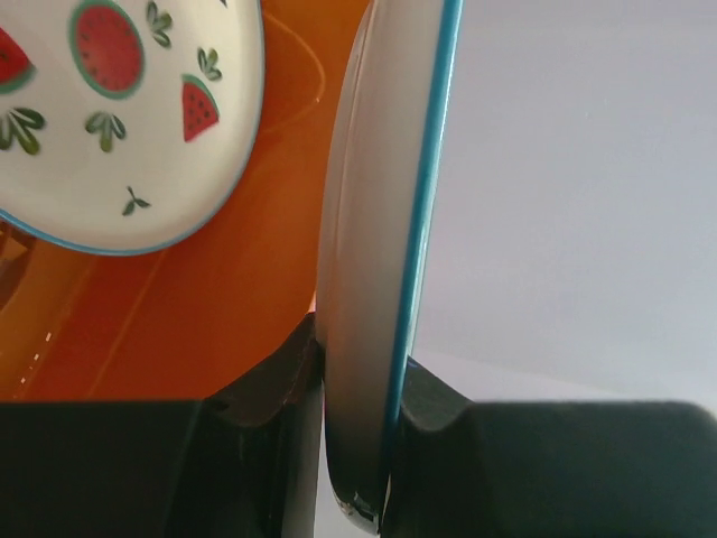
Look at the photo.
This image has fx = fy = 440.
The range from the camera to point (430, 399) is 7.9 cm.
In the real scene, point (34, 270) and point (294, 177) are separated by 16.5 cm, point to point.
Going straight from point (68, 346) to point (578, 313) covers 71.8 cm.
